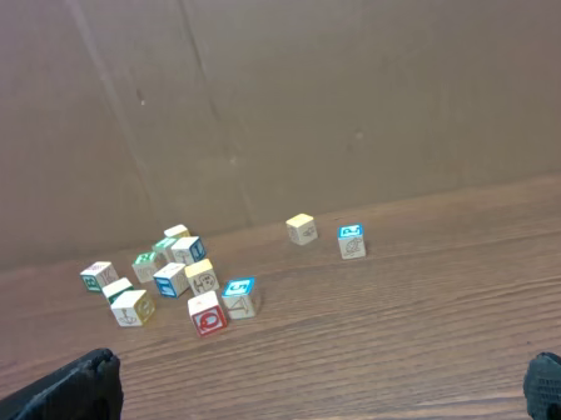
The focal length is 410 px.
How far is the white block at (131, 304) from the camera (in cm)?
46.5
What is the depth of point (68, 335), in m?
0.474
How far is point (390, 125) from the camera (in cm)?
57.0
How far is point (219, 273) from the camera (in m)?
0.533
